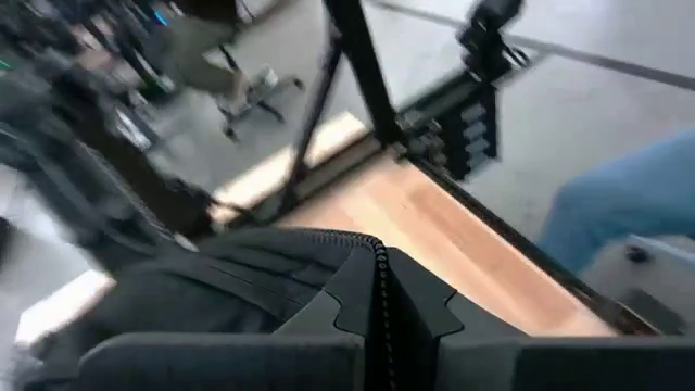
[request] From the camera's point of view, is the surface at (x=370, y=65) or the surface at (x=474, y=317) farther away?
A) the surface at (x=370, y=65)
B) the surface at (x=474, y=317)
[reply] A
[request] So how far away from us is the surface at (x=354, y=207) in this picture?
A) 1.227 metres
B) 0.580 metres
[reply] B
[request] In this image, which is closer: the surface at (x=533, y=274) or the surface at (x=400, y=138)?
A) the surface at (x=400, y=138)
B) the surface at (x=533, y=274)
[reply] B
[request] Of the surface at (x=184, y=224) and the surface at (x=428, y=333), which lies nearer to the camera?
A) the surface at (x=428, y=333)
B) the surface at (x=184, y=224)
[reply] A
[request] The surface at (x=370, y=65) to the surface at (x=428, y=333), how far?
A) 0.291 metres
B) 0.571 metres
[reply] B
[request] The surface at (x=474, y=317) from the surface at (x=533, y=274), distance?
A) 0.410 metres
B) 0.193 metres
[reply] A
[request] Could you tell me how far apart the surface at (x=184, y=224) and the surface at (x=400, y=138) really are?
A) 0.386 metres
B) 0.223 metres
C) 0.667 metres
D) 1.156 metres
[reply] A
